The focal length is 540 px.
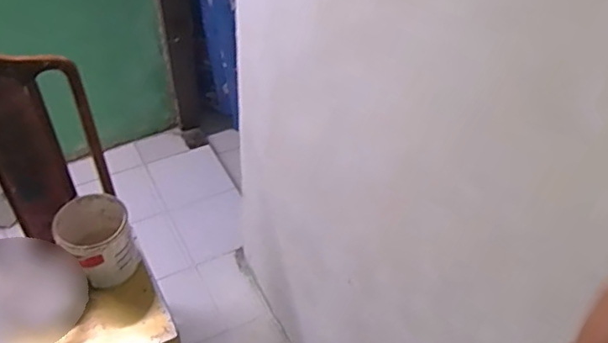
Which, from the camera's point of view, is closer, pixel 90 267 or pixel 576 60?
pixel 576 60

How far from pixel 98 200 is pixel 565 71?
1.199 meters

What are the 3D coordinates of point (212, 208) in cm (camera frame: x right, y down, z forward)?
(-39.2, 16.0, 229.1)

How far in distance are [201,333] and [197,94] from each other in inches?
41.08

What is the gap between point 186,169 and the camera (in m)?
2.410

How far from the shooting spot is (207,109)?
7.969 ft

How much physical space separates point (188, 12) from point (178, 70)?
0.273m

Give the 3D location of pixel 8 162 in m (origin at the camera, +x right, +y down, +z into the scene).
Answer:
(-0.716, -0.019, 1.291)

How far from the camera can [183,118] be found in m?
2.466

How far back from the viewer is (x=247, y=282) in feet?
6.616

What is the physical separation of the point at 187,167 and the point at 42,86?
3.890 feet

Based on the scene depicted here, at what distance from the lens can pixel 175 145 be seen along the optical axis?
2.463 metres

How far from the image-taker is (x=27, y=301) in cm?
169.9

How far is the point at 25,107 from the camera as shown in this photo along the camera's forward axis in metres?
1.256

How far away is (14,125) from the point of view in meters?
1.260

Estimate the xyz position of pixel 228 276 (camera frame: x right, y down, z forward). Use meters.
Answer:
(-0.290, 0.402, 2.030)

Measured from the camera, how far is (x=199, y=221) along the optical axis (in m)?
2.240

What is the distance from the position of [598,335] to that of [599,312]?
1.7 cm

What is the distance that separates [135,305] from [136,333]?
12.9 centimetres
